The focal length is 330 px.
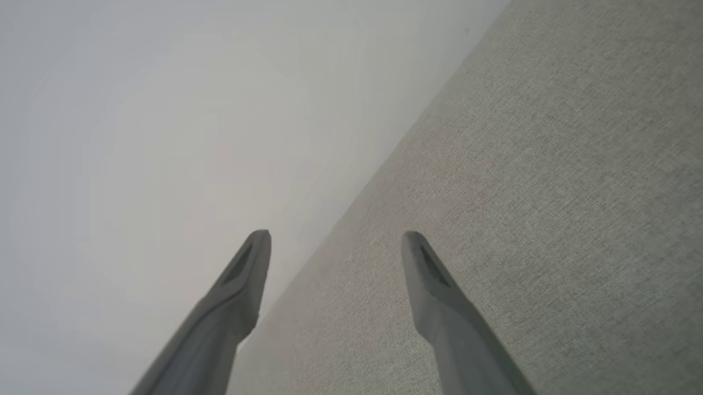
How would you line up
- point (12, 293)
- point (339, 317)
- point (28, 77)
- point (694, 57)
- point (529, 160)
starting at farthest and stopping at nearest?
1. point (12, 293)
2. point (28, 77)
3. point (339, 317)
4. point (529, 160)
5. point (694, 57)

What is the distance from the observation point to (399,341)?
239mm

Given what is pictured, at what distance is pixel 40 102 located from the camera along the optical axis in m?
0.497

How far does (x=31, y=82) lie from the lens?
48.0 centimetres

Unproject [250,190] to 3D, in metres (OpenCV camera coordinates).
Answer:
(-0.195, -0.013, 0.626)

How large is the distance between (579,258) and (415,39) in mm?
451

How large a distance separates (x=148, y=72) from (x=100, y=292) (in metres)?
0.532

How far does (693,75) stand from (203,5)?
0.528 m

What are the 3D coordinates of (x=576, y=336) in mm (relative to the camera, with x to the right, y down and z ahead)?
(100, 62, 155)

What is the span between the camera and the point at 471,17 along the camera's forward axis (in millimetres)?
512

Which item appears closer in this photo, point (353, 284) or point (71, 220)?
point (353, 284)

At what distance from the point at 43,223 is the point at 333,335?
0.666 meters

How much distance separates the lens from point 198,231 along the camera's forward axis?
0.660 meters

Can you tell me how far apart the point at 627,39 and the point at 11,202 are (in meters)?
0.913

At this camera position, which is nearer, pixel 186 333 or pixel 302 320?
pixel 186 333

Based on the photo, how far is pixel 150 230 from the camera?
64.3 cm

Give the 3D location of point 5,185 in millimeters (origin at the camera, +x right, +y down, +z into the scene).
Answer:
(-651, -22, 564)

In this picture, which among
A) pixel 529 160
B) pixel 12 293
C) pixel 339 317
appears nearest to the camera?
pixel 529 160

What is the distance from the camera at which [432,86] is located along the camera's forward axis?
563mm

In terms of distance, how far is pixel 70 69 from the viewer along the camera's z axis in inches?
18.78

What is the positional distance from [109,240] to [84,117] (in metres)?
0.259

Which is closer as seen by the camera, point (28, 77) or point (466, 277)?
point (466, 277)

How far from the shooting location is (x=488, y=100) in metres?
0.282
